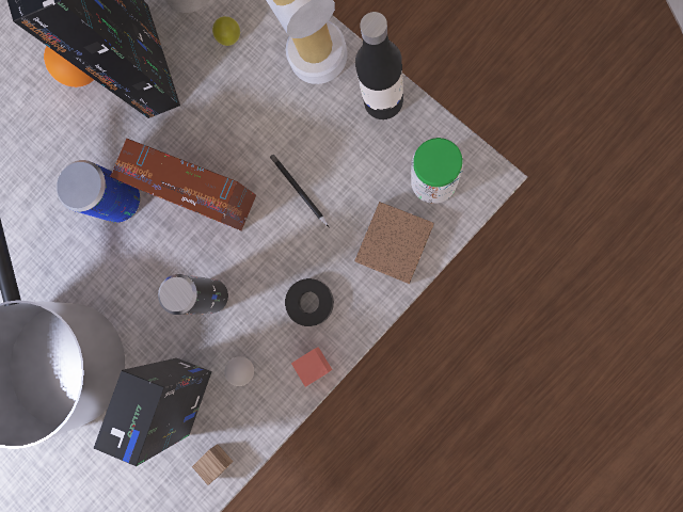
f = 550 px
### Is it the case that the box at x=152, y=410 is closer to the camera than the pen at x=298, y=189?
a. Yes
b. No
a

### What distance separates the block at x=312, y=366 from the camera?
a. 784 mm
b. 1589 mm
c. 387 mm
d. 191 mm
a

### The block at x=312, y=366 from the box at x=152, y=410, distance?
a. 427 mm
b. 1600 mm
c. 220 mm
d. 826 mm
c

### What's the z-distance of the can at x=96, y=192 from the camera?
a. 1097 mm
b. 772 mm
b

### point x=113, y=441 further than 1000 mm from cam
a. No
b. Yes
a

